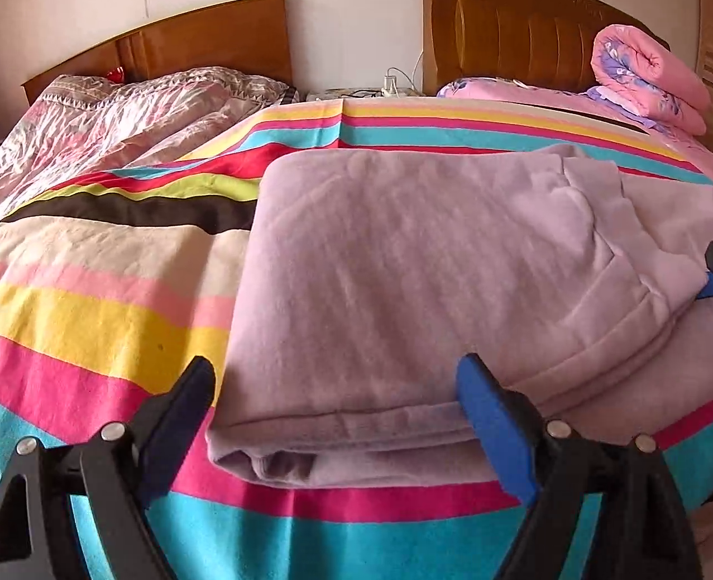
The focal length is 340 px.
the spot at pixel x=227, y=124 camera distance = 94 cm
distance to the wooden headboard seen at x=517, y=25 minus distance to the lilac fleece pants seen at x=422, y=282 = 93 cm
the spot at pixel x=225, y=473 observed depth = 12 cm
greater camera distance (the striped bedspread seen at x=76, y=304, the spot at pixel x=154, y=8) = The spot at pixel x=154, y=8
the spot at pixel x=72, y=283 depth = 17 cm
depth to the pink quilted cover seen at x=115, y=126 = 95 cm
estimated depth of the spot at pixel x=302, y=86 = 139 cm
